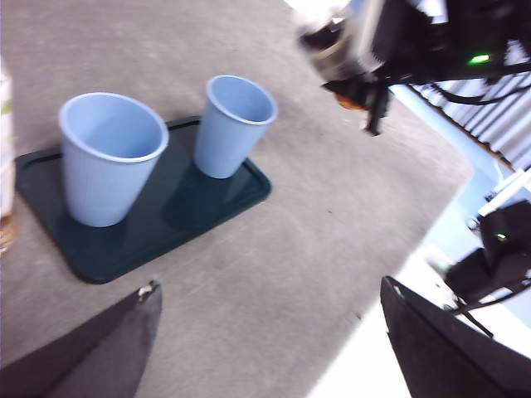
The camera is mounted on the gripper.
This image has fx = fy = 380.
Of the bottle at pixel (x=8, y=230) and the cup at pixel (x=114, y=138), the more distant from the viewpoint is the cup.
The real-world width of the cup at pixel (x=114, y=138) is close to 3.2 inches.
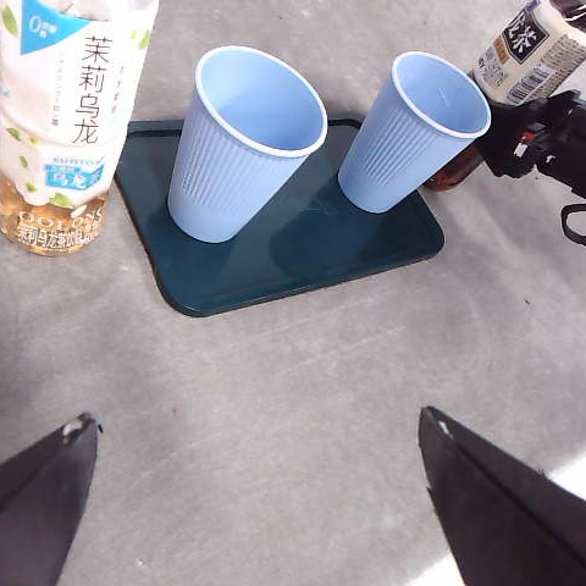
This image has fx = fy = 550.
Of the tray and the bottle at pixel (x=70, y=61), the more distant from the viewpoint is the tray.
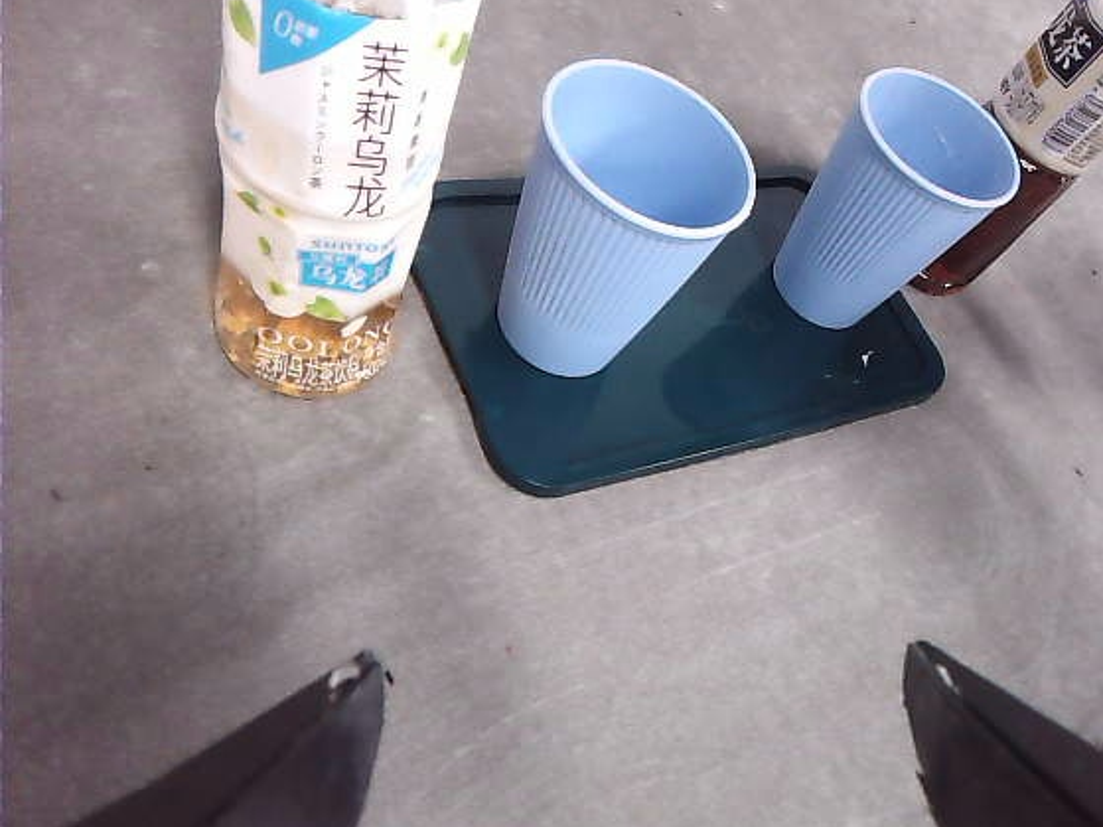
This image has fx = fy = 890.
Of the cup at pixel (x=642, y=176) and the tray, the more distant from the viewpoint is the tray.
